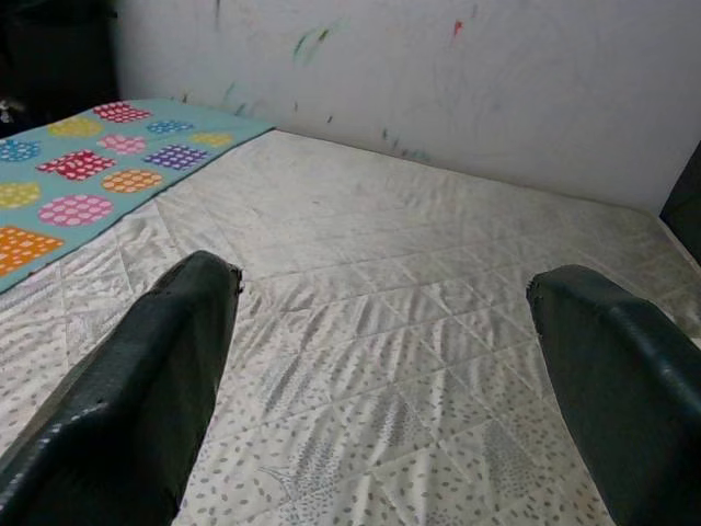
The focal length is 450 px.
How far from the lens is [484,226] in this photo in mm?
1078

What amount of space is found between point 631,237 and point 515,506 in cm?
88.7

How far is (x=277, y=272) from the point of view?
811 mm

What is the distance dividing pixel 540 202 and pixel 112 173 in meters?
1.106

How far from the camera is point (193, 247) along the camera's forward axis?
85.0 cm

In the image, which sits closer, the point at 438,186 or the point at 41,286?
the point at 41,286

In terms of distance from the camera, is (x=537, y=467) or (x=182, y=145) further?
(x=182, y=145)

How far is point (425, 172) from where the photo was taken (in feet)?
4.335

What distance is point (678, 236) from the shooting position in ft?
3.779

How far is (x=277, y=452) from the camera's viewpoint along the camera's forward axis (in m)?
0.519

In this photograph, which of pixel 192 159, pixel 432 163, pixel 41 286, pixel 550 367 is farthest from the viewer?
pixel 432 163

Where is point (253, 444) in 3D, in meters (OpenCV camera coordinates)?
(-0.113, 0.215, 0.523)

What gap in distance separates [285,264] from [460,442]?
1.424 feet

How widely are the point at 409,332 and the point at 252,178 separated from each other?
62.2cm

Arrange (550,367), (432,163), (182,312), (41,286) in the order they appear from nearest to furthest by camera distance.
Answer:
(182,312), (550,367), (41,286), (432,163)

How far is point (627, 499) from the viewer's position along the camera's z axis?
0.073 meters

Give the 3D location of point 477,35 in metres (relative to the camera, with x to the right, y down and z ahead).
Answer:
(0.342, -0.606, 1.215)

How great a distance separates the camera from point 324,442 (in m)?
0.538

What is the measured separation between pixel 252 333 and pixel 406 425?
0.855 ft

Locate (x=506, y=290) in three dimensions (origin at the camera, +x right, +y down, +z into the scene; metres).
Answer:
(0.300, 0.061, 0.866)

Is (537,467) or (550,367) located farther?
(537,467)

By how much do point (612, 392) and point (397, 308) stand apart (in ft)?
2.300

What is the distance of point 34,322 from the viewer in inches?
25.33
